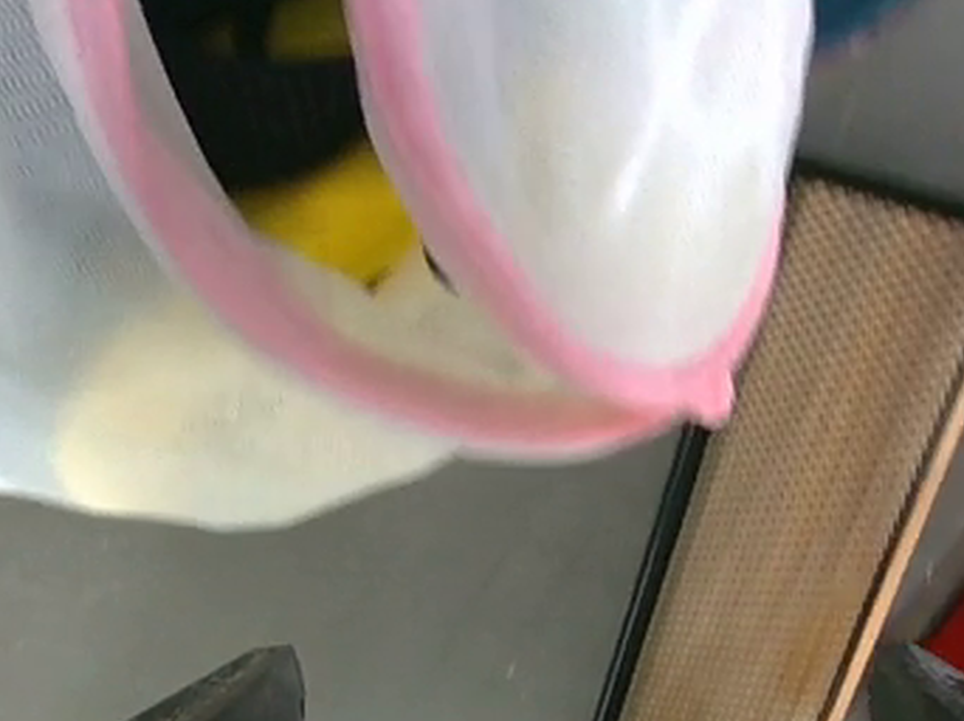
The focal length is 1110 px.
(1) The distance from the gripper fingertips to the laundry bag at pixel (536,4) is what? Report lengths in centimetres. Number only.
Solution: 8.4
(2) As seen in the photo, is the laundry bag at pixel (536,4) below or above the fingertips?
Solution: above
